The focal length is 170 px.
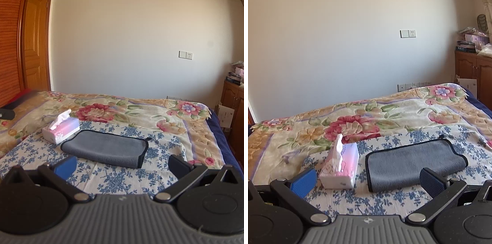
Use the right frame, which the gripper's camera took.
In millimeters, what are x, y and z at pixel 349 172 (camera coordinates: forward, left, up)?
(415, 53, -132)

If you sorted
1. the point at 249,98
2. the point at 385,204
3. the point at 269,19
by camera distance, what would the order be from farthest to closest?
the point at 249,98 > the point at 269,19 > the point at 385,204

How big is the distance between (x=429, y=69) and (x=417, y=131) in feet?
4.42

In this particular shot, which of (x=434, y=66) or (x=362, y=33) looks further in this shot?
(x=434, y=66)

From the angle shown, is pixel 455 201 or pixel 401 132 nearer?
pixel 455 201

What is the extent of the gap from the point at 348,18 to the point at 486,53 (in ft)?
4.40

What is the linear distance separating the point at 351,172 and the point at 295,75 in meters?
1.48

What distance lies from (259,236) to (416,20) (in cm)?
188.4

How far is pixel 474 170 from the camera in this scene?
40.0 centimetres

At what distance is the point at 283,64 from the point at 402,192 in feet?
5.44

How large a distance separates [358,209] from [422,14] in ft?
6.01

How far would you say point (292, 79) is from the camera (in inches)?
61.88

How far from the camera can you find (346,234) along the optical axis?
0.05 m

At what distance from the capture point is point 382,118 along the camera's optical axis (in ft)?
2.71

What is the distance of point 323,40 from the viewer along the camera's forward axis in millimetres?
1448

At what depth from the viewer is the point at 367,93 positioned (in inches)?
69.30

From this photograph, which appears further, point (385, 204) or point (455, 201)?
point (385, 204)

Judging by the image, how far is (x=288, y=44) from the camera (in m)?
1.40

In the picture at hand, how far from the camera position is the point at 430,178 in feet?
0.39

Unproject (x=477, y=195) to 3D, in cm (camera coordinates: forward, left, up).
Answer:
(7.0, -5.9, -4.0)

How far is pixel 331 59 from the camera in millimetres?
1548

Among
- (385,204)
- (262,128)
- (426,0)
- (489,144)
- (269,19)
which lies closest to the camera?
(385,204)

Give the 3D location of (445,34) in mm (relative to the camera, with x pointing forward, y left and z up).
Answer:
(1544, -844, 999)
